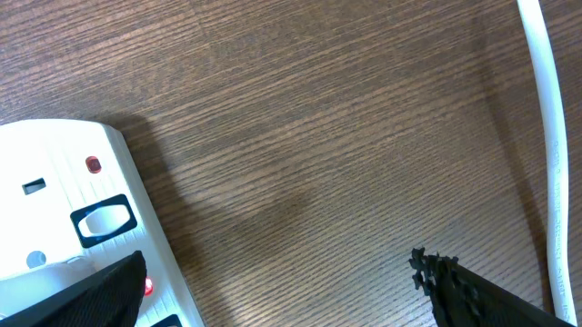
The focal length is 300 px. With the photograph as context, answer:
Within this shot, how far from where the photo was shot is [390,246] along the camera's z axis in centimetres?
14.9

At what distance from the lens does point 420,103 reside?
15.7 cm

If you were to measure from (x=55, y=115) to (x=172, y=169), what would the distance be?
0.062 meters

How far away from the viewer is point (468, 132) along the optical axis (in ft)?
0.519

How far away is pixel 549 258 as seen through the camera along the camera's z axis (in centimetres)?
15.3

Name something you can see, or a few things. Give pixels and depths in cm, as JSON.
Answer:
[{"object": "switch", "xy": [103, 221], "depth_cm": 11.7}]

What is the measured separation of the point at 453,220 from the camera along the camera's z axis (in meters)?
0.153

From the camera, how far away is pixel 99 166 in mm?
122

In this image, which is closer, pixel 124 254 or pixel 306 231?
pixel 124 254

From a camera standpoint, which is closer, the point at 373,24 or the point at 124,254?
the point at 124,254

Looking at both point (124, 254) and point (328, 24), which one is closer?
point (124, 254)

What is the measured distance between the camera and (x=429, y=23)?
0.162 meters

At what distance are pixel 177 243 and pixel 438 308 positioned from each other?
0.111 m

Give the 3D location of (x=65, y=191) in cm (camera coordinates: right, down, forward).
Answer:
(-8.9, 1.1, 11.6)

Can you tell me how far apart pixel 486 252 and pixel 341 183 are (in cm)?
8.5

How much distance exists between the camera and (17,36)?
143 mm

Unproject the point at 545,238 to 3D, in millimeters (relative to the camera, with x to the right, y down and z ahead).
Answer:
(137, 40, 156)

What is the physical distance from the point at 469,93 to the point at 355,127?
2.68 inches
